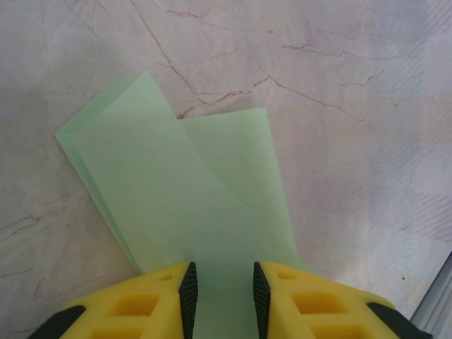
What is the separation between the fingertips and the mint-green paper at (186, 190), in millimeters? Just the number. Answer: 31
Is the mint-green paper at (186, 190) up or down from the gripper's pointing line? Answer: up
